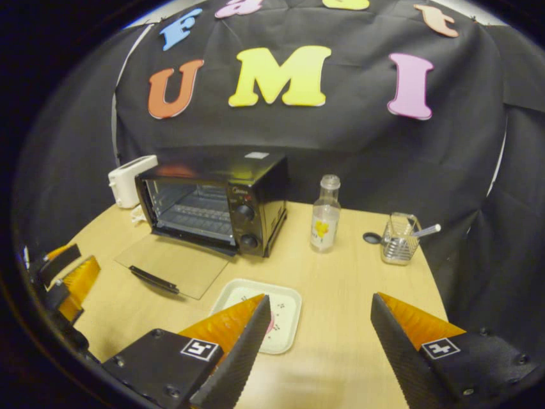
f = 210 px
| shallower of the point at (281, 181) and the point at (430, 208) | The point at (281, 181). |
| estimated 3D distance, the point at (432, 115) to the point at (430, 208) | 41.1cm. |
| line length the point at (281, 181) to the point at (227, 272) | 28.0cm. |
